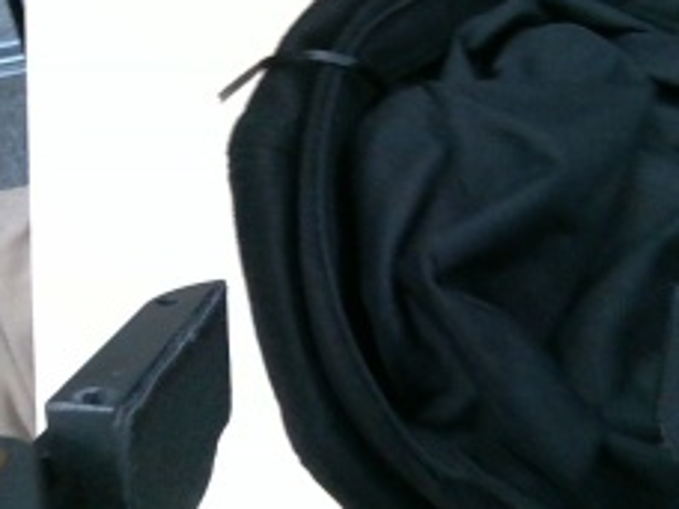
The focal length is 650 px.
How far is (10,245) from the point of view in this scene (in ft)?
1.117

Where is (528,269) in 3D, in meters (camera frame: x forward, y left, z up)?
(0.163, -0.049, -0.004)

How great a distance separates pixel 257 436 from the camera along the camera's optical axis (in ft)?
0.639

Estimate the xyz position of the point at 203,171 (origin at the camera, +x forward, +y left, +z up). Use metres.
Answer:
(0.244, 0.050, 0.031)

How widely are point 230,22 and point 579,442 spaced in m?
0.221

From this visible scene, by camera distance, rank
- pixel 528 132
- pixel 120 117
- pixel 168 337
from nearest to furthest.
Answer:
pixel 168 337
pixel 528 132
pixel 120 117

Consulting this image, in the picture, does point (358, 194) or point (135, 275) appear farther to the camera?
point (135, 275)

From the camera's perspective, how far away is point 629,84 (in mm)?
188

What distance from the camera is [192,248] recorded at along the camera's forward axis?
0.228 m

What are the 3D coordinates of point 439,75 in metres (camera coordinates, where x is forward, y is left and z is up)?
(0.218, -0.034, 0.060)

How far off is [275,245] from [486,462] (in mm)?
80

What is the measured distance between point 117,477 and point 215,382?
2.7 centimetres

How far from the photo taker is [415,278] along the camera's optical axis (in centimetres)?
16.0

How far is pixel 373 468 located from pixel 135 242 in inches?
4.74

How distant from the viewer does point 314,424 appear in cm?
16.8

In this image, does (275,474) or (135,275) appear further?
(135,275)

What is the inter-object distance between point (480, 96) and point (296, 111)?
55mm

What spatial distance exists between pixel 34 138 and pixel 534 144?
191 mm

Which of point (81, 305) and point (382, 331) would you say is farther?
point (81, 305)

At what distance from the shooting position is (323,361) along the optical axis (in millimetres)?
166

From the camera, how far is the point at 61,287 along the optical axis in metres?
0.224

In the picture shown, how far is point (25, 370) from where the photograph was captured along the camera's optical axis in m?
0.327

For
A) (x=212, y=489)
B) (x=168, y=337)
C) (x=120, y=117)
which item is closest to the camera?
(x=168, y=337)
